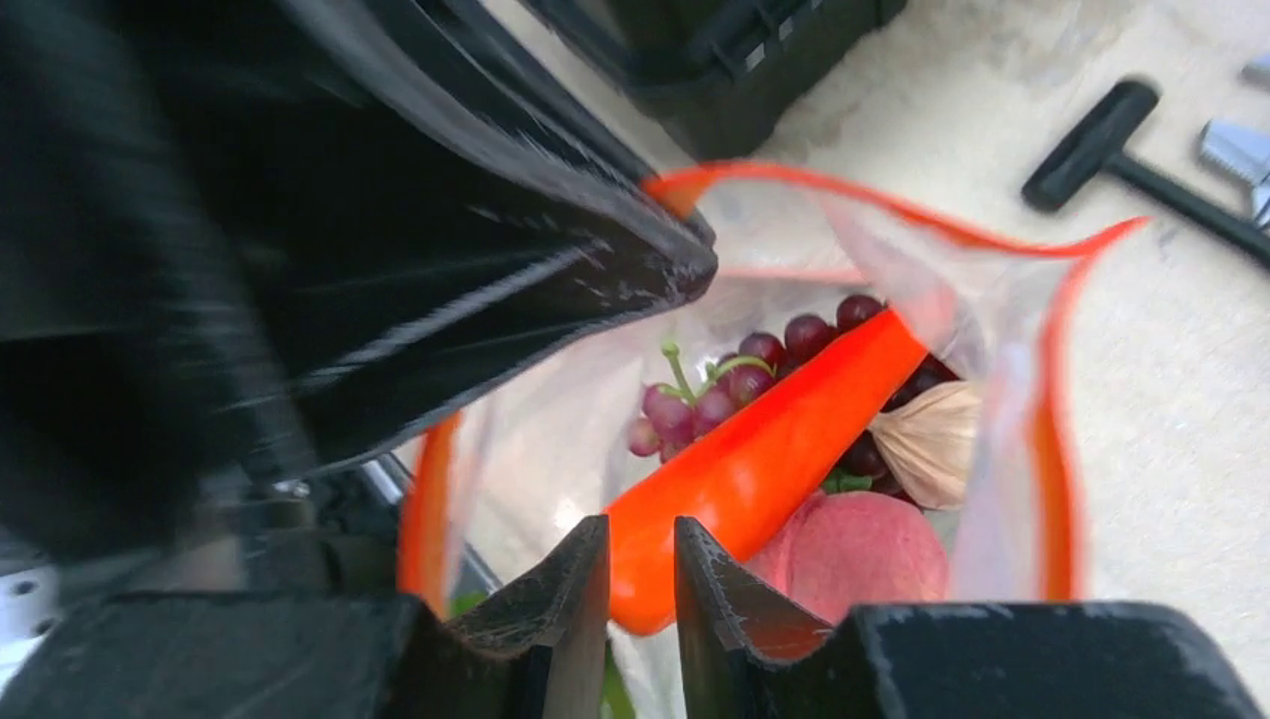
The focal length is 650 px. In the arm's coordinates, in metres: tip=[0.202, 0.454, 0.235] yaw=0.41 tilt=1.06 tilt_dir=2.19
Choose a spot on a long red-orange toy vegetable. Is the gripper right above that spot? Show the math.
Long red-orange toy vegetable: at (707, 475)
Going straight down, the gripper lands at: (782, 544)
Offset right in the image ≈ 0.003 m
Offset up in the image ≈ 0.017 m
Image right, in the arm's axes = (cos(yaw), sin(yaw)) = (cos(0.41), sin(0.41)) = (0.917, 0.399)
Image up, in the arm's axes = (-sin(yaw), cos(yaw)) = (-0.399, 0.917)
Move = offset right · image right + offset up · image up = 0.003 · (0.917, 0.399) + 0.017 · (-0.399, 0.917) = (-0.004, 0.017) m
New position = tip + move = (0.202, 0.454) + (-0.004, 0.017) = (0.198, 0.471) m
Distance to move = √((-0.004)² + 0.017²) = 0.017 m
Lined up (within 0.02 m)? 0.017 < 0.02, so yes
